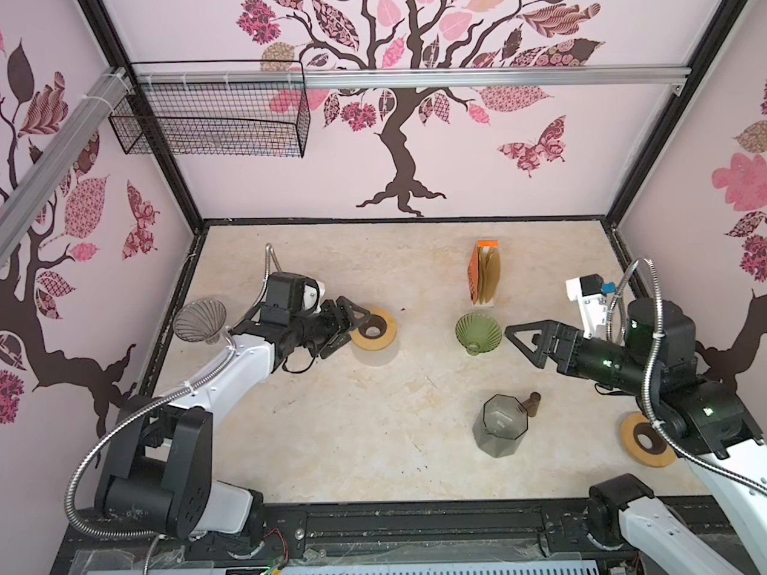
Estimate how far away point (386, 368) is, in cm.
95.1
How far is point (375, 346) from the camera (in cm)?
88.3
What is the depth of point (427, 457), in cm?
83.8
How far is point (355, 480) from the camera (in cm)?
81.1
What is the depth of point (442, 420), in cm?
88.1
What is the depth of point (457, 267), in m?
1.13
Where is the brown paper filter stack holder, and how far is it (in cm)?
(485, 261), 104.5 cm
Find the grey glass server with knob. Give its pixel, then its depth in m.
(501, 424), 0.920 m
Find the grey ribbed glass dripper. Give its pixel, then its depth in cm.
(197, 321), 96.8 cm
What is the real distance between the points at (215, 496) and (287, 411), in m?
0.34
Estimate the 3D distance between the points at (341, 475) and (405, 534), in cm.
15.1
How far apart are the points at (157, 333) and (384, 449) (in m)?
0.62
